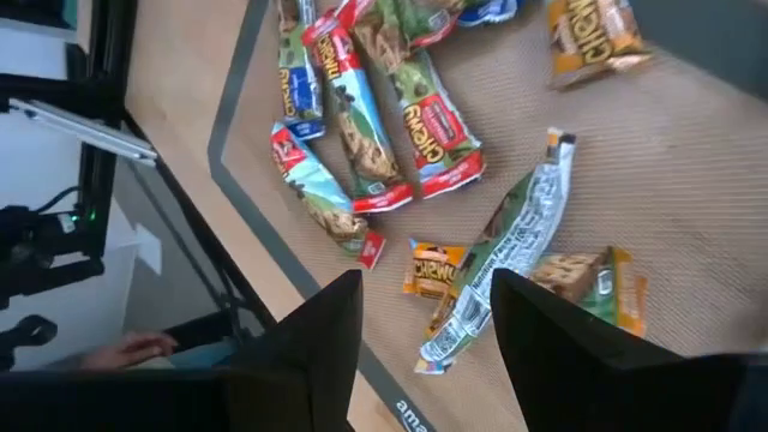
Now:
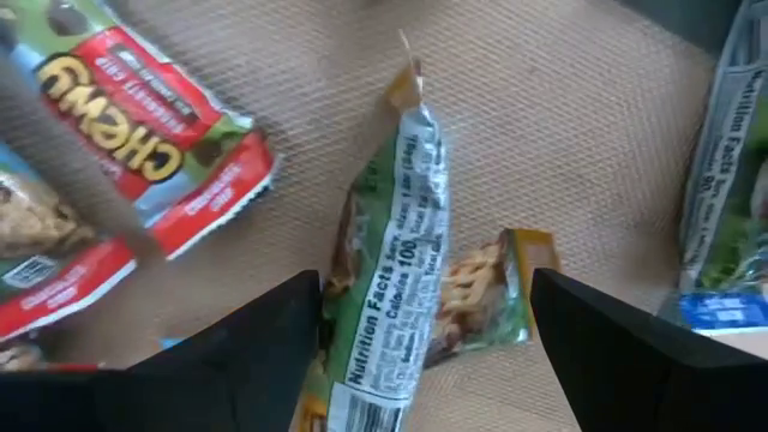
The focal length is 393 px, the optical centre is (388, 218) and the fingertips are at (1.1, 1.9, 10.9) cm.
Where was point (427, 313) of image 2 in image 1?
[521, 269]
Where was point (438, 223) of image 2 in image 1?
[539, 225]
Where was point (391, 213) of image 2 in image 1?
[520, 212]
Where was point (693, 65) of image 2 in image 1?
out of view
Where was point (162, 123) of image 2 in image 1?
[440, 137]
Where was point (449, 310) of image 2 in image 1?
[551, 280]
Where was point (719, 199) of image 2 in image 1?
out of view
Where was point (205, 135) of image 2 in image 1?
[456, 146]
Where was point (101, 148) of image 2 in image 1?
[415, 143]
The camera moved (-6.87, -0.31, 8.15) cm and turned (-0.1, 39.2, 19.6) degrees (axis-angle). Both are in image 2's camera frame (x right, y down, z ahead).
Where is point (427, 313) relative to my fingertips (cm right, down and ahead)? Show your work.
Same point in image 1: (521, 269)
Lens distortion: small
Without the rotation = (521, 269) rotated by (0.1, -39.2, -19.6) degrees = (256, 268)
Disparity in x = 256 - 427 = -171 px
Pixels from centre = 256 - 388 = -132 px
Depth = (focal length * move right - pixels from centre * move ahead) / disparity = (393 * (-6.87) - (-132) * 8.15) / (-171) = (-2699.91 - (-1075.8)) / (-171) = -1624.11 / (-171) = 9.5 cm
Right of the camera = (x - centre x) * depth / focal length = (427 - 388) * 9.5 / 393 = 0.9 cm
Down from the camera = (y - centre y) * depth / focal length = (313 - 218) * 9.5 / 393 = 2.3 cm
From the fingertips = (right, down, depth) - fingertips = (0.9, 2.3, 9.5) - (1.1, 1.9, 10.9) = (-0.2, 0.4, -1.4) cm
Would the fingertips close on that exact spot? yes
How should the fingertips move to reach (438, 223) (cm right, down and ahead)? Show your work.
Same point in image 1: (539, 225)
Lens distortion: small
Without the rotation = (539, 225) rotated by (0.1, -39.2, -19.6) degrees = (258, 221)
Disparity in x = 258 - 438 = -180 px
Pixels from centre = 258 - 388 = -130 px
Depth = (focal length * move right - pixels from centre * move ahead) / disparity = (393 * (-6.87) - (-130) * 8.15) / (-180) = (-2699.91 - (-1059.5)) / (-180) = -1640.41 / (-180) = 9.1 cm
Right of the camera = (x - centre x) * depth / focal length = (438 - 388) * 9.1 / 393 = 1.2 cm
Down from the camera = (y - centre y) * depth / focal length = (223 - 218) * 9.1 / 393 = 0.1 cm
From the fingertips = (right, down, depth) - fingertips = (1.2, 0.1, 9.1) - (1.1, 1.9, 10.9) = (0.1, -1.8, -1.8) cm
Would the fingertips close on that exact spot? no
